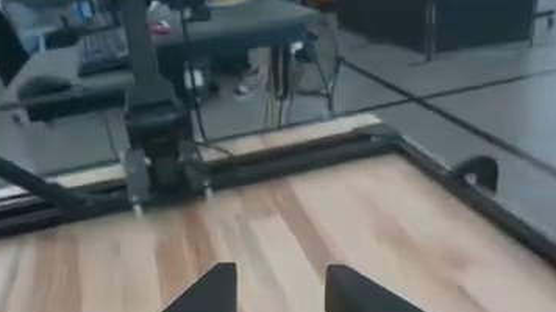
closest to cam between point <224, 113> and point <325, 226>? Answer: Point <325, 226>.
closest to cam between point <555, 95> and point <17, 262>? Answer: Point <17, 262>.
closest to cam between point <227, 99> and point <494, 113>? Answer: Point <494, 113>.
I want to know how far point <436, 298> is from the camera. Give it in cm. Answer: Approximately 52 centimeters.
